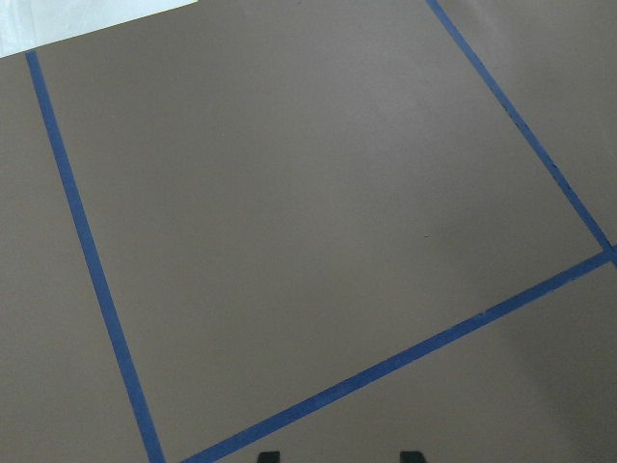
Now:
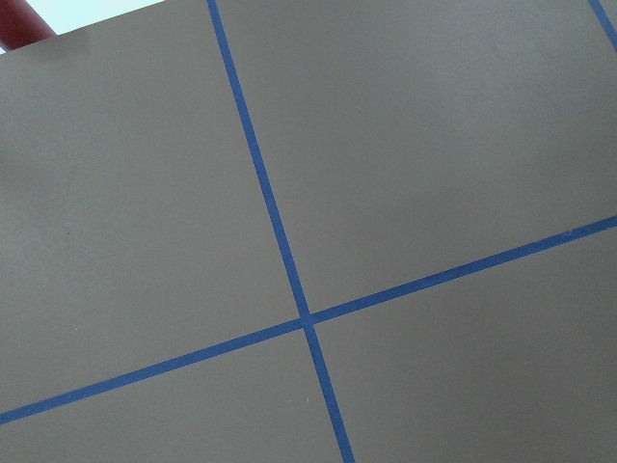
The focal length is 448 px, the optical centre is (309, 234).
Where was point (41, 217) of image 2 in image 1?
out of view
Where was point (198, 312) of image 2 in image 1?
out of view
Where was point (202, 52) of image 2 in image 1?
[22, 125]
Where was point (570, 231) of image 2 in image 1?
[484, 313]
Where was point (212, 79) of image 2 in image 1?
[33, 158]
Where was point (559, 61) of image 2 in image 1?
[445, 118]
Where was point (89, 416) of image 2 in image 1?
out of view
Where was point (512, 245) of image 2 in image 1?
[420, 337]
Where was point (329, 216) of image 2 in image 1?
[190, 324]
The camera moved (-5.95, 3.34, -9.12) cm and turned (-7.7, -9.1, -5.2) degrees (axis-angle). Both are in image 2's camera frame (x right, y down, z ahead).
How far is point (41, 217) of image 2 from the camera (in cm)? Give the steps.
Match in image 1: out of view, so can't triangulate
Estimated depth ≈ 47.5 cm
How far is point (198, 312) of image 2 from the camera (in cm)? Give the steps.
Match in image 1: out of view, so can't triangulate
Estimated depth ≈ 44.0 cm
